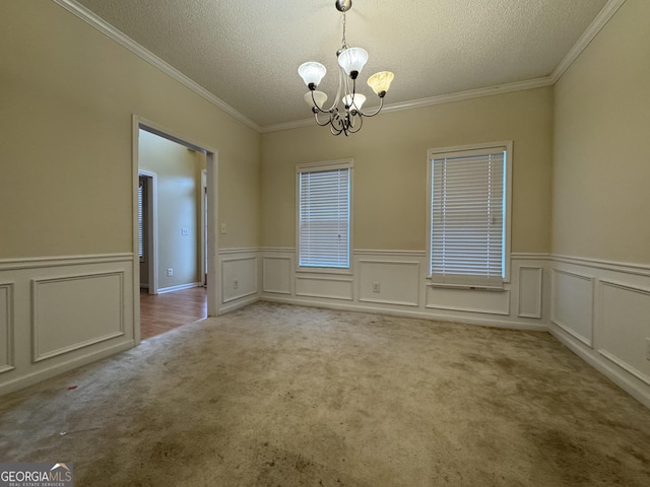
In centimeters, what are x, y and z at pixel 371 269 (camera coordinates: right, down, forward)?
(65, 36, 367)

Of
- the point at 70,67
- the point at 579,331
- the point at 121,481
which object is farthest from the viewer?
the point at 579,331

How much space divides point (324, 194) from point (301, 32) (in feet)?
6.57

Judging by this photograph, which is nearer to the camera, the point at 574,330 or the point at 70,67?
the point at 70,67

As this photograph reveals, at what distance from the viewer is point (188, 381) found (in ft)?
6.24

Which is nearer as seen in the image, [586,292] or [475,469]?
[475,469]

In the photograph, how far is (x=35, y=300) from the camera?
1.86 meters

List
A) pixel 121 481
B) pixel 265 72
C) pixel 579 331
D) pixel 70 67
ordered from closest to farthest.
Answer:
pixel 121 481, pixel 70 67, pixel 579 331, pixel 265 72

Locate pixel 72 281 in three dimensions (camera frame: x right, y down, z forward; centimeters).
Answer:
(-200, 30, 207)

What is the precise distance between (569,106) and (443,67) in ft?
4.21

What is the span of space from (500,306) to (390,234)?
156 cm

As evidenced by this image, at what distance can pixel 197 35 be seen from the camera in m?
2.29

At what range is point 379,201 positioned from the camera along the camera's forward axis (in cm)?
360

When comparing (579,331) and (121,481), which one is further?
(579,331)

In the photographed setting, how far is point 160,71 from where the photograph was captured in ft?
8.86

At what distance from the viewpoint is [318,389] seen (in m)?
1.82

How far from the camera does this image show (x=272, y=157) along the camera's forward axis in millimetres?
4223

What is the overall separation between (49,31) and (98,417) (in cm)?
267

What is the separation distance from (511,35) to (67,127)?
3721 mm

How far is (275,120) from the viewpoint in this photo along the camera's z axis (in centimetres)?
399

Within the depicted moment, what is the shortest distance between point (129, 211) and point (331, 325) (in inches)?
95.1

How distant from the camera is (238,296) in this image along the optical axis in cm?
384

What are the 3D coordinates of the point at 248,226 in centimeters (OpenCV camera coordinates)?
(-119, -26, 405)
